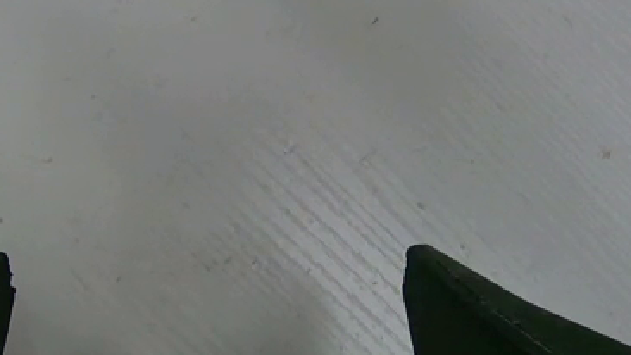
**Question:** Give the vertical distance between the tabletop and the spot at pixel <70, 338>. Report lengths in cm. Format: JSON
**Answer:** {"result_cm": 0.0}

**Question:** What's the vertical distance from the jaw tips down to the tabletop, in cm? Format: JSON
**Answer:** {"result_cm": 6.2}

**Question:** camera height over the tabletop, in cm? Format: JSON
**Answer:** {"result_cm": 21.2}

